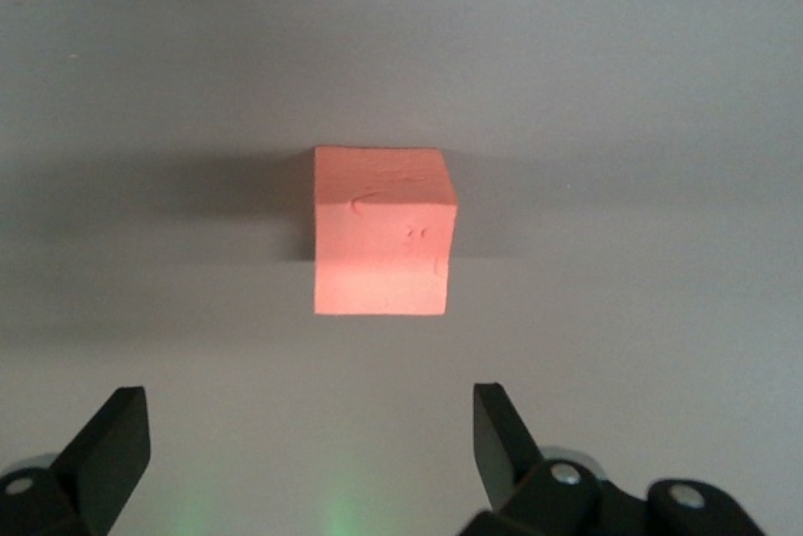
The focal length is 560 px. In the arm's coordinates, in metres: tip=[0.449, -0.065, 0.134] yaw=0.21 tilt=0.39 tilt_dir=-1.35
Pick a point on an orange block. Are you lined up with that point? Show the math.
Orange block: pixel (381, 231)
Spot straight below the gripper: (319, 232)
Error right in the image ≈ 0.028 m
Error up in the image ≈ 0.000 m
Image right, in the arm's axes = (cos(yaw), sin(yaw)) = (cos(0.21), sin(0.21)) = (0.978, 0.208)
Image up, in the arm's axes = (-sin(yaw), cos(yaw)) = (-0.208, 0.978)
Move = error right · image right + error up · image up = 0.028 · (0.978, 0.208) + 0.000 · (-0.208, 0.978) = (0.027, 0.006) m
New position = tip + move = (0.449, -0.065) + (0.027, 0.006) = (0.476, -0.059) m
Length of the move = √(0.027² + 0.006²) = 0.028 m
Lined up (within 0.02 m)? 0.028 ≥ 0.02, so no
